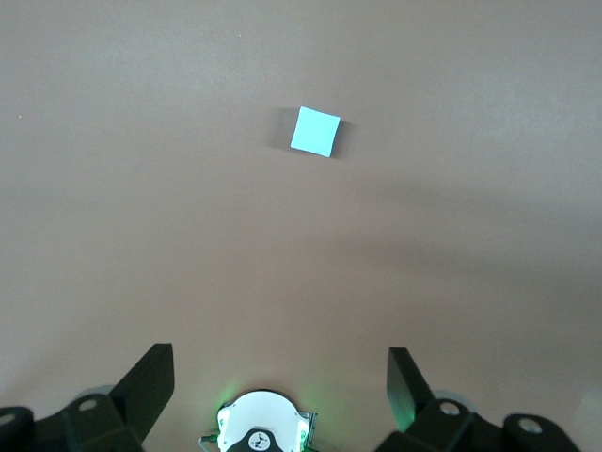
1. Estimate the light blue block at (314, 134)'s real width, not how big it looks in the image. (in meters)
0.057m
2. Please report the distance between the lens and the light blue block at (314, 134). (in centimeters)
52.7cm
